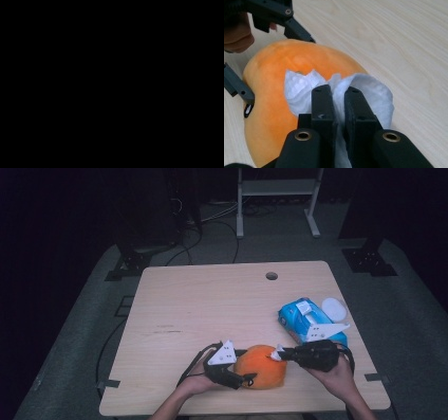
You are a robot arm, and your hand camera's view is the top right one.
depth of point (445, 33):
308 millimetres
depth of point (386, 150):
63 millimetres
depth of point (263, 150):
125 millimetres
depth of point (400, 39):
309 millimetres
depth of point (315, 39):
326 millimetres
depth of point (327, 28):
341 millimetres
